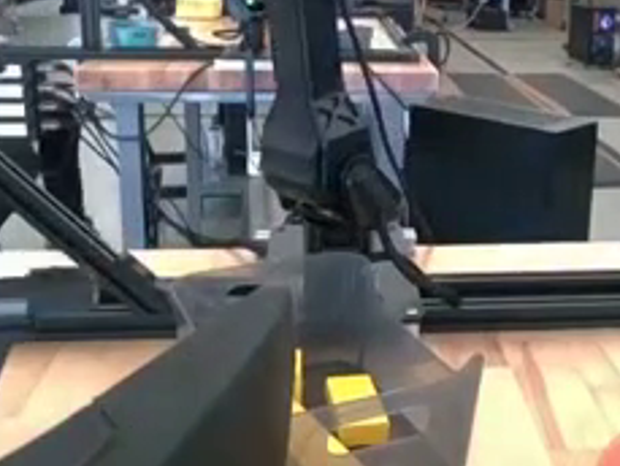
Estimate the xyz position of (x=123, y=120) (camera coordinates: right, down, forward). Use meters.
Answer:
(-0.396, -0.245, 1.923)

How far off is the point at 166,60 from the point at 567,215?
4.291 ft

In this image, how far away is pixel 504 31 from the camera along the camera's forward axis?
578.9 centimetres

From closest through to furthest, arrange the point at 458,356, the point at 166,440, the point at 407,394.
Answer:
the point at 166,440
the point at 407,394
the point at 458,356

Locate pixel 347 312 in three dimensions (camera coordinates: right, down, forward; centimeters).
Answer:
(2.9, 5.6, 62.7)

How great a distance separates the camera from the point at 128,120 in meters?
1.923

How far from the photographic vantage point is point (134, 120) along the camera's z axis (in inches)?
75.57

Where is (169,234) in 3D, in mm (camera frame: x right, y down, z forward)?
(-373, -1, 2435)

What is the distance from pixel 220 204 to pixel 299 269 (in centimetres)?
239.1

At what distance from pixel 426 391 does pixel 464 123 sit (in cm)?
230.5

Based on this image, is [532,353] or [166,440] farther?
[532,353]

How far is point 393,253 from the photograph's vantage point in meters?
0.665

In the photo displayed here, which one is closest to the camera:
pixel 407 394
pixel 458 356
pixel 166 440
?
pixel 166 440

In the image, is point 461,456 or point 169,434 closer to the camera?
point 169,434

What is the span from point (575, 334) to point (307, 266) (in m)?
0.223

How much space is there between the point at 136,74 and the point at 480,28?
4324mm

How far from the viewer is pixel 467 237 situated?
2.742 meters

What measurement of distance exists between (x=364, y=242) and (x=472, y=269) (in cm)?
15.2

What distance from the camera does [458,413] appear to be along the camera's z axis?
469mm

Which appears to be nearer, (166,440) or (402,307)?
(166,440)

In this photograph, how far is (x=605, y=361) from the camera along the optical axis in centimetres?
62.8

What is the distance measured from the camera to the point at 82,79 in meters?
1.901

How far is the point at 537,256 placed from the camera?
0.806 meters
